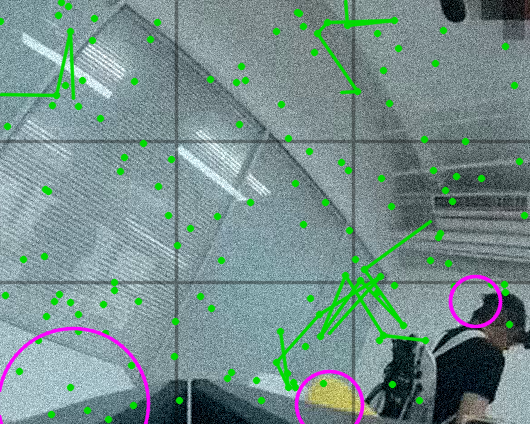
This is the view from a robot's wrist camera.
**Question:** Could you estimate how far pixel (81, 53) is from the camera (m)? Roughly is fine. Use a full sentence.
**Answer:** Pixel (81, 53) is at a depth of 1.0 m.

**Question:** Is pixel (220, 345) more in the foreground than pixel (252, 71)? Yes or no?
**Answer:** yes

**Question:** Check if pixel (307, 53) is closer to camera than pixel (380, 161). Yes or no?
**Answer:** yes

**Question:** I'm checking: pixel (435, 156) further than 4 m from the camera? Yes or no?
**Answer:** no

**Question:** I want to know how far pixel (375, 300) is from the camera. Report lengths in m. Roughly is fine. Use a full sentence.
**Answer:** From the viewpoint of this photo, pixel (375, 300) is 2.8 m away.

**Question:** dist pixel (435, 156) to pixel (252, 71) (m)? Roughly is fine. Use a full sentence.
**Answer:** The distance separating pixel (435, 156) and pixel (252, 71) is roughly 2.0 m.

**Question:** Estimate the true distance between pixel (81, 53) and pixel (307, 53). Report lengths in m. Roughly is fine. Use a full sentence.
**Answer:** The 3D distance between pixel (81, 53) and pixel (307, 53) comes to 1.7 m.

